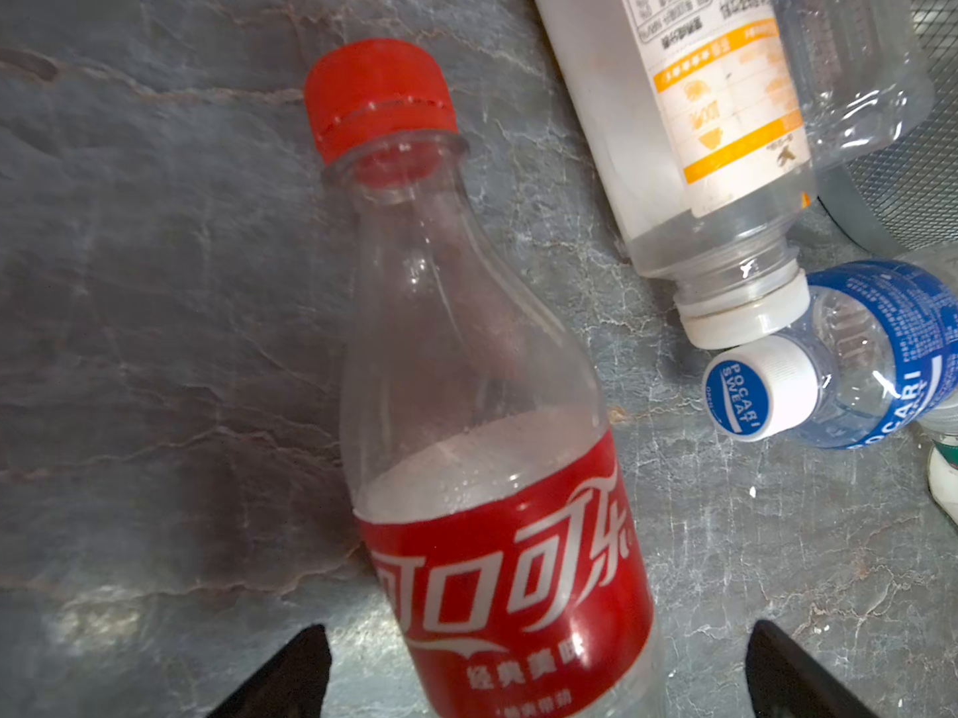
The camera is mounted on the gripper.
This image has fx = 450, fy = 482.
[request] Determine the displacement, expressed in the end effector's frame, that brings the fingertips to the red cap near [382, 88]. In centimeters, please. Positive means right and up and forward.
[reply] [-2.8, 9.8, 3.8]
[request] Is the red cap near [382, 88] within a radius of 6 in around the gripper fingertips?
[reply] Yes.
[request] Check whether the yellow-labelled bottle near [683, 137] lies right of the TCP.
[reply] Yes.
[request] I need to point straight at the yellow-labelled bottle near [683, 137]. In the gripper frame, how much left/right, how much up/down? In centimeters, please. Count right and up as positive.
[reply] [4.0, 9.2]
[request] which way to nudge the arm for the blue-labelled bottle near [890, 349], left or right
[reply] right
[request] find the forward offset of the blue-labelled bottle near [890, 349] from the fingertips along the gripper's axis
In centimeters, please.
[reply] 7.1
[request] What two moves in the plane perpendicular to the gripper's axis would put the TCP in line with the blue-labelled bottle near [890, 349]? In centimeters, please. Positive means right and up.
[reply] [11.5, 3.6]
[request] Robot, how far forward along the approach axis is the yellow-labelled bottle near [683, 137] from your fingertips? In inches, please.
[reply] 2.8
